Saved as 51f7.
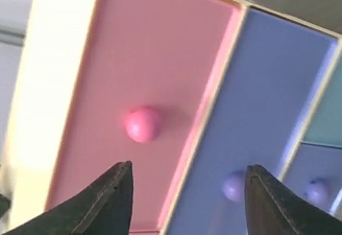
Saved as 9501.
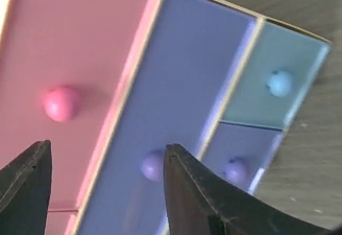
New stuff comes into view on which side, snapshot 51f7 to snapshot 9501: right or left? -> Right
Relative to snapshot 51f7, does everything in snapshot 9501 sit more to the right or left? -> Left
